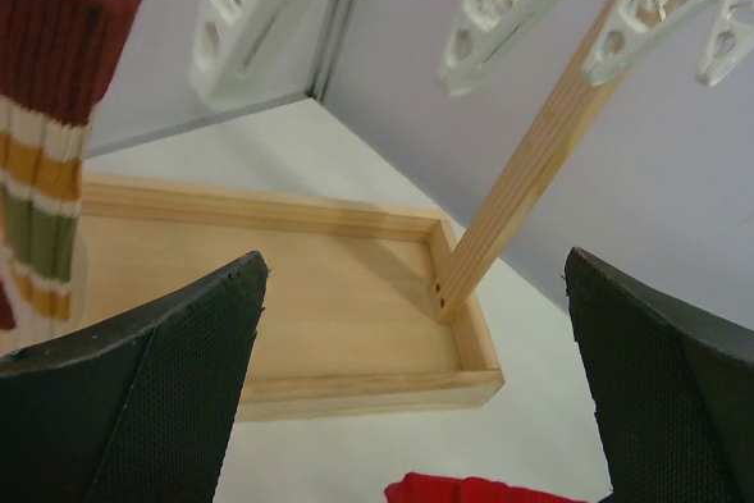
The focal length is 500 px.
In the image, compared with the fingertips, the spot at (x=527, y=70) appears higher.
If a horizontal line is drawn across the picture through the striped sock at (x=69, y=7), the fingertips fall below it.
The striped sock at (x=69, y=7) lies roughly 13 cm from the fingertips.
